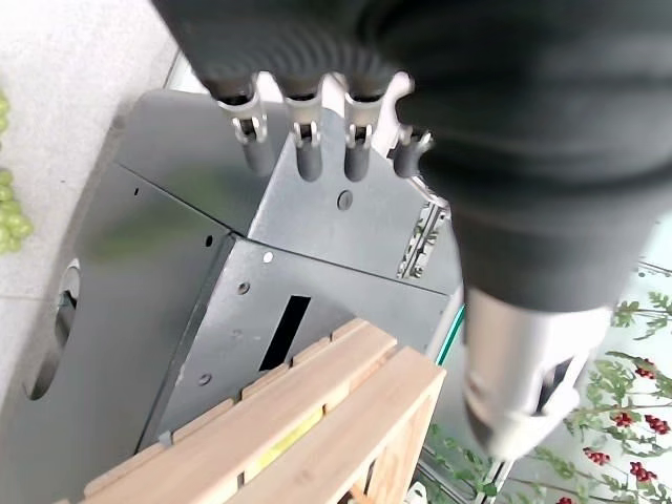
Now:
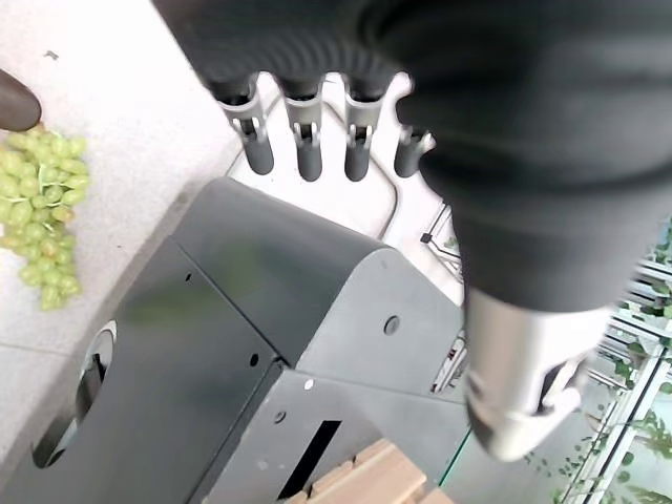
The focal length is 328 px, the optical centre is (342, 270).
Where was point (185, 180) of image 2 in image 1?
[117, 101]
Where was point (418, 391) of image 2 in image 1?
[385, 273]
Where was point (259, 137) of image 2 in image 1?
on the gripper
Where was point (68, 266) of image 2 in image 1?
[11, 203]
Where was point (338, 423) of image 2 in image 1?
[307, 300]
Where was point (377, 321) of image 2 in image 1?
[329, 195]
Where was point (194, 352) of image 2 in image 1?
[154, 253]
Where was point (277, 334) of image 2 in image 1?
[227, 212]
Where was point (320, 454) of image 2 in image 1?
[295, 330]
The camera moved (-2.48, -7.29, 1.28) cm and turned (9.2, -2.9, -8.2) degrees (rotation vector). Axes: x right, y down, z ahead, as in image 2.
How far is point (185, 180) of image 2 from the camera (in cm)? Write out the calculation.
In image 1: (117, 101)
Lens distortion: small
With the camera's turn undone = (117, 101) rotated by (-9.2, 2.9, 8.2) degrees = (175, 141)
Disparity in y = 141 - 180 = -39 px
Pixels from centre = 141 - 270 = -129 px
Depth = (focal length * move down - pixels from centre * move ahead) / disparity = (328 * (-7.29) - (-129) * 1.28) / (-39) = (-2391.12 - (-165.12)) / (-39) = -2226 / (-39) = 57.1 cm
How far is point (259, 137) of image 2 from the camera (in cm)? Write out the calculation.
In image 1: it moves with the camera, so can't triangulate
Depth ≈ 14.2 cm
